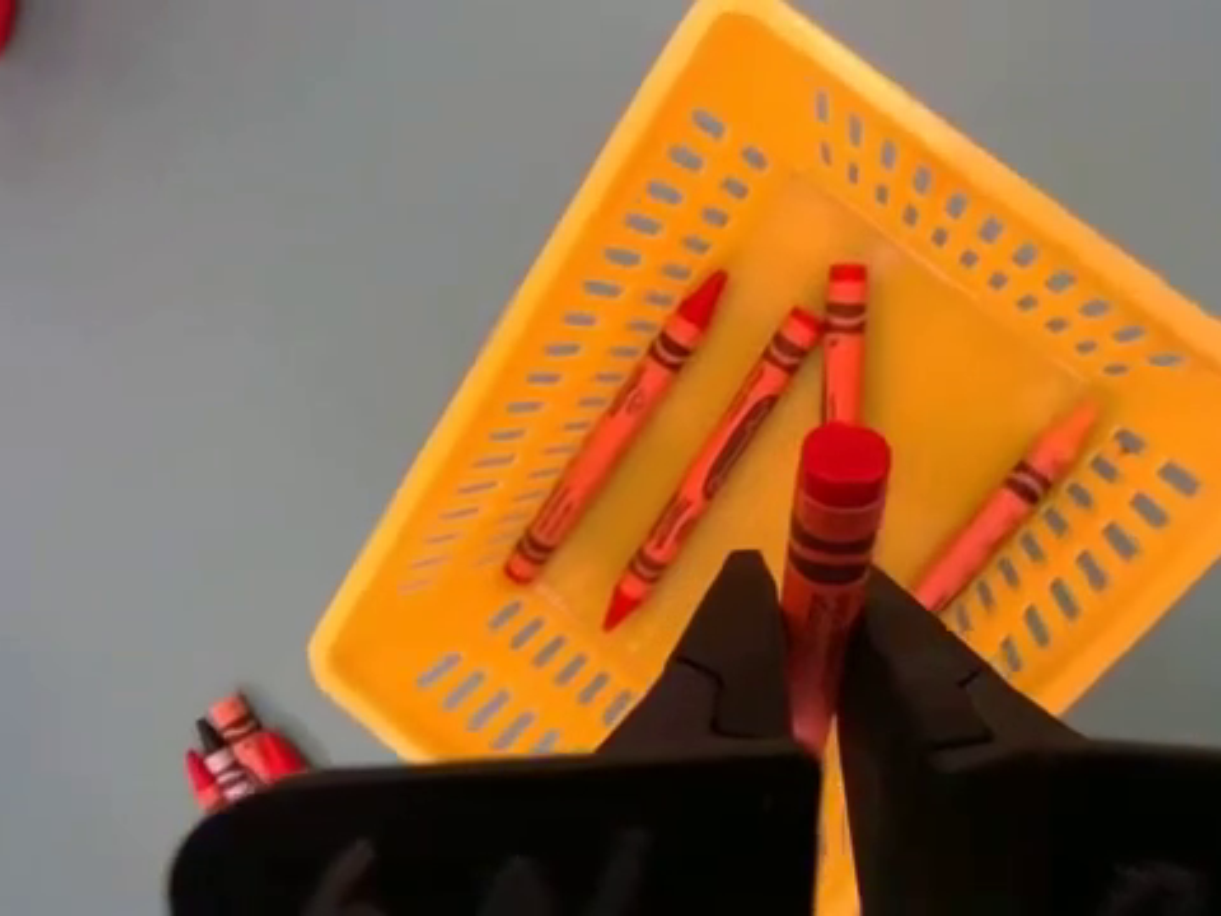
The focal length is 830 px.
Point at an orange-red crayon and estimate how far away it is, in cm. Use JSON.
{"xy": [680, 334], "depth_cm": 18.2}
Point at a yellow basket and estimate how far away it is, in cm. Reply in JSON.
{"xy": [782, 169], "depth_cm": 17.4}
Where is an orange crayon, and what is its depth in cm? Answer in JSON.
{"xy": [1046, 461], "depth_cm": 17.0}
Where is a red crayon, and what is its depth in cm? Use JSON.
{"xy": [850, 278], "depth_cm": 17.1}
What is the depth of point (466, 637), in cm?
19.0
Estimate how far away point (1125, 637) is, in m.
0.126
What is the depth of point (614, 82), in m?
0.186
